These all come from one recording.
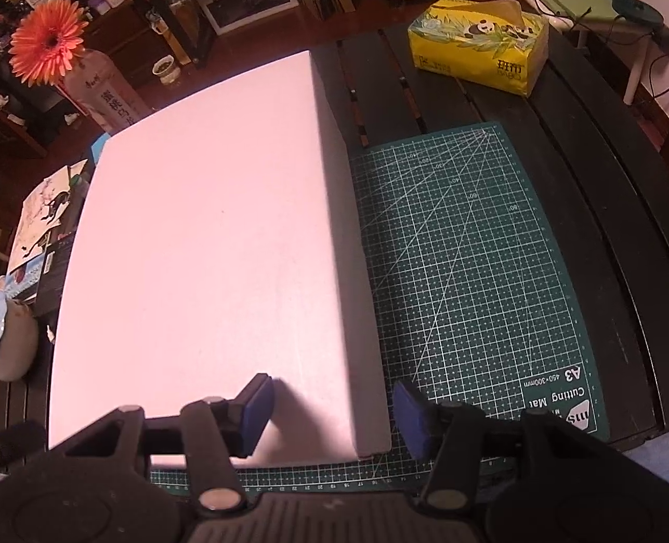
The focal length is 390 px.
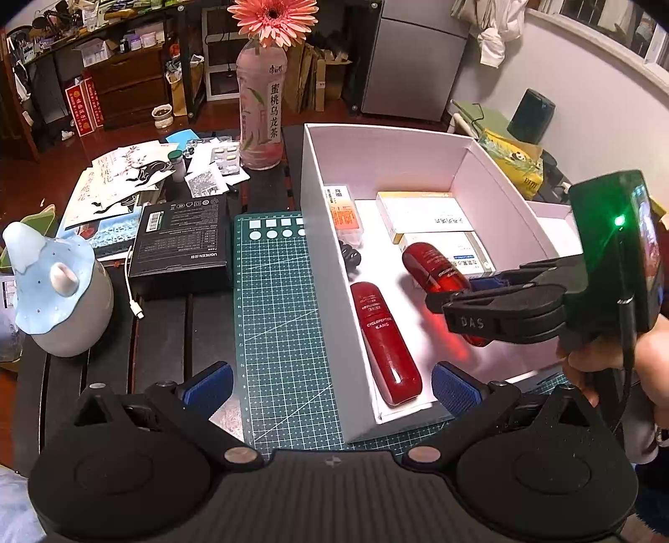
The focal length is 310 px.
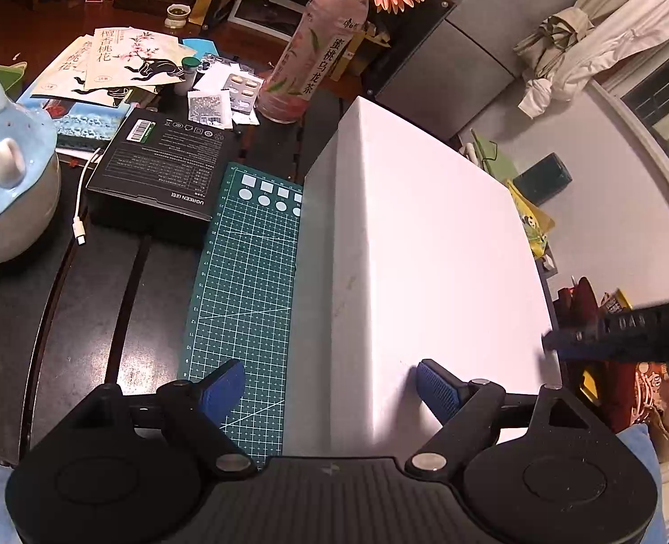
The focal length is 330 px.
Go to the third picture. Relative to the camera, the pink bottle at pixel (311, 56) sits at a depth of 301 mm.
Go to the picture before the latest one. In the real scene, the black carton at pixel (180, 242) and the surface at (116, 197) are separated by 144 mm, point to point.
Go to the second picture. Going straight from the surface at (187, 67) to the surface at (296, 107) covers 656 mm.
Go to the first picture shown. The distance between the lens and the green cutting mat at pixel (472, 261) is 283 mm.
